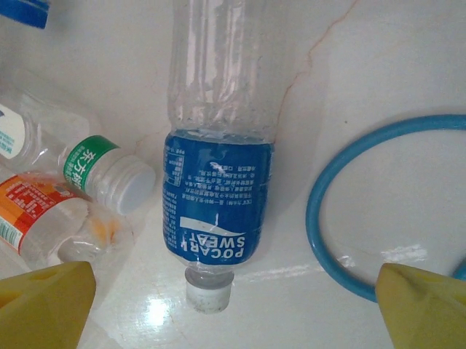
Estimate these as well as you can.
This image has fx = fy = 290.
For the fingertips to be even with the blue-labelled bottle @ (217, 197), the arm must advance 0.05 m.
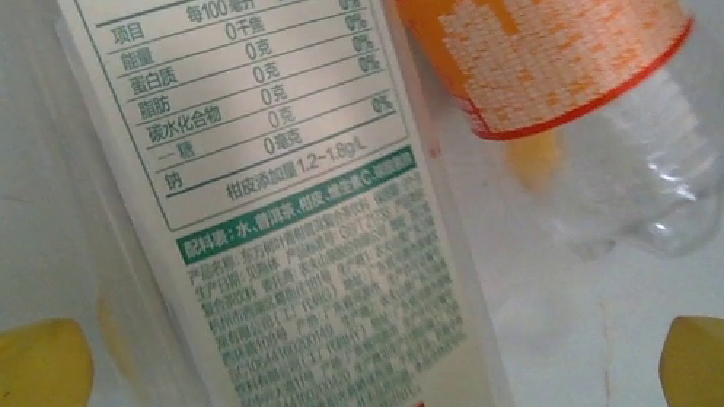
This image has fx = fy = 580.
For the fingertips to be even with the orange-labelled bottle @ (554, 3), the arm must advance 0.04 m.
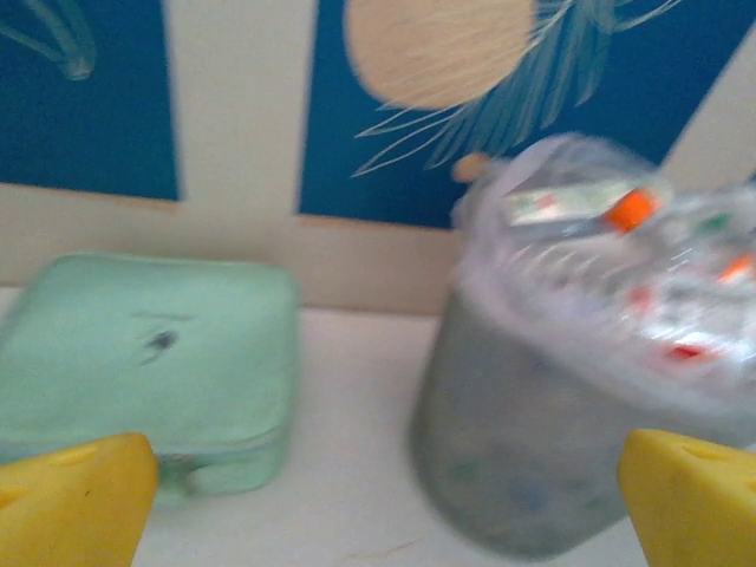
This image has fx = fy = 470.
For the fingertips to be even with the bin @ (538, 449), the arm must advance 0.16 m.
